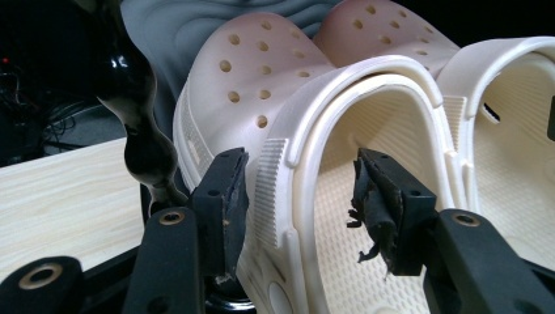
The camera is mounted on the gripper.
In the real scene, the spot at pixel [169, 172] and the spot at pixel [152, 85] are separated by 2.5cm, point to point.
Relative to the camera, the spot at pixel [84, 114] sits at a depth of 164.5cm.
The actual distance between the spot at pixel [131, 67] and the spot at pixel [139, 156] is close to 2.8cm.
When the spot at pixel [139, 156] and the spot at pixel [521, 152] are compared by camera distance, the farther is the spot at pixel [521, 152].
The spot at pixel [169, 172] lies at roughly 8.5cm from the camera.
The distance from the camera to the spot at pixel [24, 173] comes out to 38.0cm.
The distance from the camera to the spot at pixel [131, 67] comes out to 7.2cm.
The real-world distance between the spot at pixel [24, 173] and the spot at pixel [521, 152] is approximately 53.3cm.
